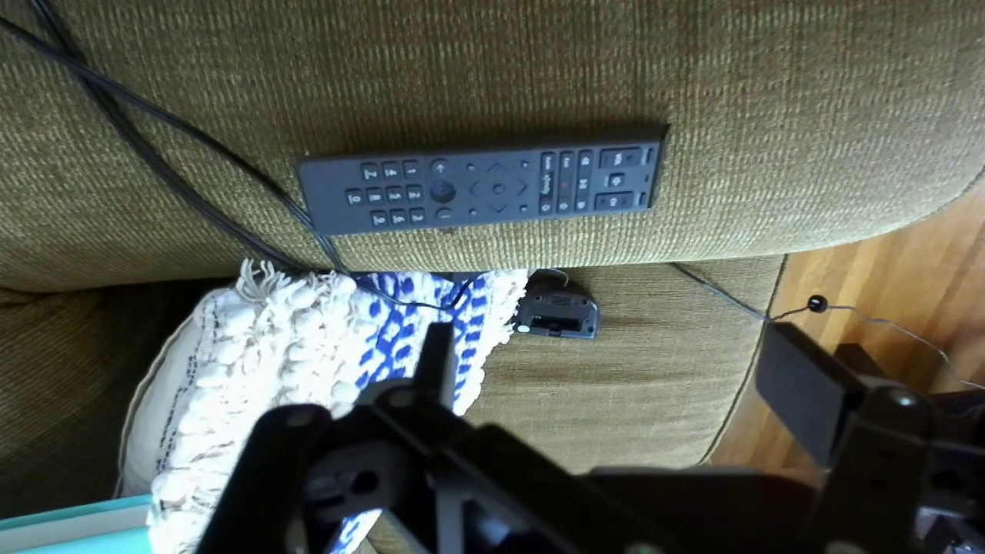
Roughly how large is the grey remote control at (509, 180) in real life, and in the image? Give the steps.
Actual size ≈ 16.9 cm
Endpoints: (306, 200), (657, 167)
Apparent size = √((657 - 306)² + (200 - 167)²) = 353 px
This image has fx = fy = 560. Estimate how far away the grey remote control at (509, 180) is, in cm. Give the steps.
Distance = focal length × actual size / apparent size = 560 × 16.9 / 353 = 26.8 cm
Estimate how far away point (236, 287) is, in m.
0.304
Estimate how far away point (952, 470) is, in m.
0.112
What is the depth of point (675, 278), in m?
0.630
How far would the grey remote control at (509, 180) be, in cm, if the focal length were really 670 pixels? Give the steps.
Distance = focal length × actual size / apparent size = 670 × 16.9 / 353 = 32.1 cm
